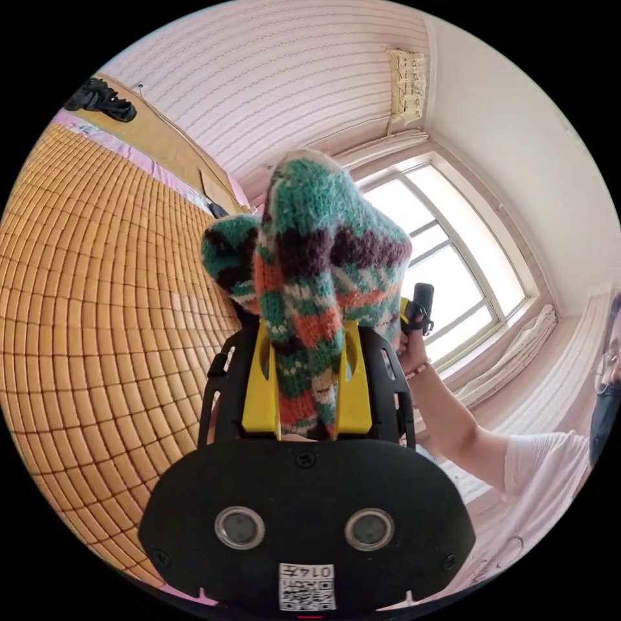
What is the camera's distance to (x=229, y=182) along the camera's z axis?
1001mm

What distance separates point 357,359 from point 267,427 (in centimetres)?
5.2

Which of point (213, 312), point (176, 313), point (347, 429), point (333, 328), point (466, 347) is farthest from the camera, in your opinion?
point (466, 347)

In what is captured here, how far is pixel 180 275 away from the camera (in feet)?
1.01

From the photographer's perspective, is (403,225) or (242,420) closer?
(242,420)

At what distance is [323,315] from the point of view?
0.256ft

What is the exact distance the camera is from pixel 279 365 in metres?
0.09

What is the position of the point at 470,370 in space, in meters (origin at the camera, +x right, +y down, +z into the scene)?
(1.292, 0.442, 1.122)

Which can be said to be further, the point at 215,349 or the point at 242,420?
the point at 215,349

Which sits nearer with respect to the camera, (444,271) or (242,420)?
(242,420)

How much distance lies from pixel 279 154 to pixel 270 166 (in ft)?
0.46

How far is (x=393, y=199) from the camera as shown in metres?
1.54

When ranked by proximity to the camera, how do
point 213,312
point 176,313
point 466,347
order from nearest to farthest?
point 176,313 < point 213,312 < point 466,347

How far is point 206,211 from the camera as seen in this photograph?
0.54 metres

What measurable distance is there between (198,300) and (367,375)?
14.41 inches

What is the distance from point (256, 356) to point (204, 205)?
0.74 metres

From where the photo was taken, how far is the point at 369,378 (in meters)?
0.08

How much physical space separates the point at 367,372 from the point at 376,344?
0.02 metres

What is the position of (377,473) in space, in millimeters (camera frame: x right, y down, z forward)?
(19, 47, 40)

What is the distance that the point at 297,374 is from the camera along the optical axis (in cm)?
8.7

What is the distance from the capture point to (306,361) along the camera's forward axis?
85mm

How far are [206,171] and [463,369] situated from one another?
2205mm

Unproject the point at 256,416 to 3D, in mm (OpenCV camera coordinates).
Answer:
(-22, 39, 63)
